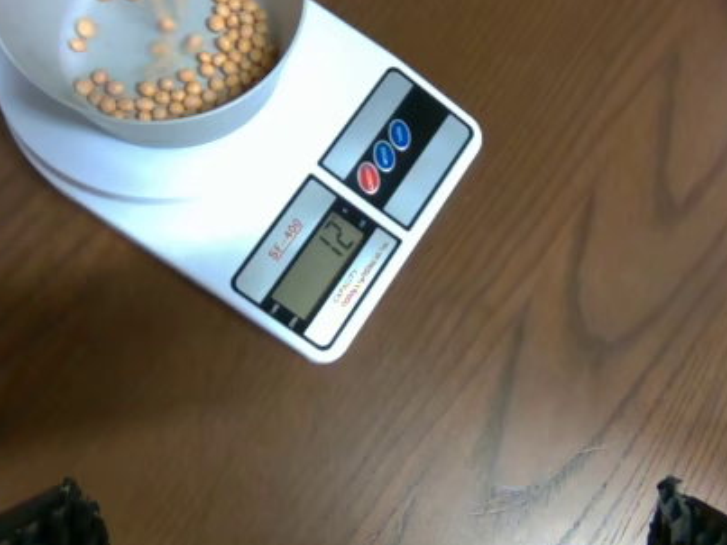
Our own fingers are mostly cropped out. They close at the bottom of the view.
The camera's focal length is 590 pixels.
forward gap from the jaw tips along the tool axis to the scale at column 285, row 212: 20.1 cm
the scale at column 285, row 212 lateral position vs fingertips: 4.4 cm left
